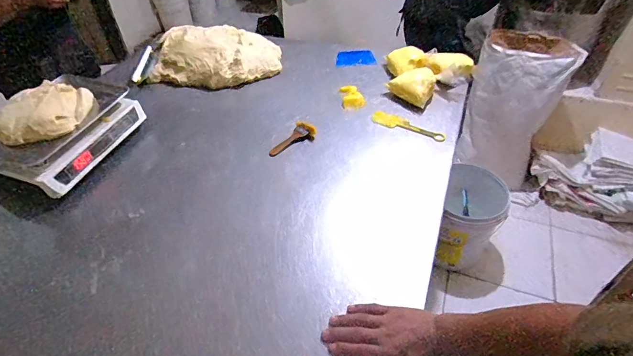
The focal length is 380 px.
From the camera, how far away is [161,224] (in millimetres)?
763

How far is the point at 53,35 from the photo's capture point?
3.669ft

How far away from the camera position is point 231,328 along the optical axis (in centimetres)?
62.0

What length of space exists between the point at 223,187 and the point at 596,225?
1660 millimetres

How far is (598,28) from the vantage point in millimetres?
1306

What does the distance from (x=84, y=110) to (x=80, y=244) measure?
0.330 m

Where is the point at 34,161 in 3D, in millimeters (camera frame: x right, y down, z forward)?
(-615, -35, 794)

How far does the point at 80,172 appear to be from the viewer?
2.694 ft

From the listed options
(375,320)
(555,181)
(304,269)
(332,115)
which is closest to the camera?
(375,320)

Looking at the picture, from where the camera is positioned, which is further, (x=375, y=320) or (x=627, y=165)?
(x=627, y=165)

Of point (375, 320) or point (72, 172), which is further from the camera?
point (72, 172)

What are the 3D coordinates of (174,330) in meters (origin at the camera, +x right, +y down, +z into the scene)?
(-0.234, 0.250, 0.617)

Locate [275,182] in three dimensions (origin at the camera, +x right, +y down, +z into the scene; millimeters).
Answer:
(-94, 9, 845)

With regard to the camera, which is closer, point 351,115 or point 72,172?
point 72,172

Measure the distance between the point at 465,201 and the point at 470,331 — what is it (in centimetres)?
101.5

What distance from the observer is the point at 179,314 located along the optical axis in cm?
63.5

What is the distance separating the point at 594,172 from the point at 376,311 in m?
1.484

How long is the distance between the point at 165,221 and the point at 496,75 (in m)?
1.414

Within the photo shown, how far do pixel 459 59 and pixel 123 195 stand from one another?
3.039 ft

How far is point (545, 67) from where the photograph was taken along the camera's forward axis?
1.398 m

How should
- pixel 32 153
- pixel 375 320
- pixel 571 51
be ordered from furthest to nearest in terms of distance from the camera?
1. pixel 571 51
2. pixel 32 153
3. pixel 375 320

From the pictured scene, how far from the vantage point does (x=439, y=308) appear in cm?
150.6

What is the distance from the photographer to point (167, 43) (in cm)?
113.6
